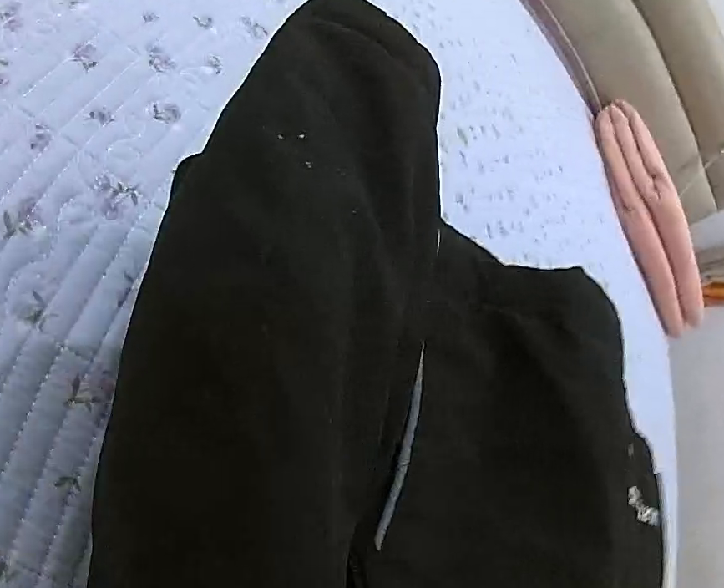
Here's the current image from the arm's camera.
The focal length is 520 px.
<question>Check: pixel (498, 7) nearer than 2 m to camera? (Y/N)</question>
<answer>Y.</answer>
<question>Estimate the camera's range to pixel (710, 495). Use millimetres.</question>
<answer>I'd say 1654 mm.</answer>
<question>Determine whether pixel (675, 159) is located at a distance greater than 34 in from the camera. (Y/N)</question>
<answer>Y.</answer>
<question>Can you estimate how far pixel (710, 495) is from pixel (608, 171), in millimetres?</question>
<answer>Looks like 1392 mm.</answer>
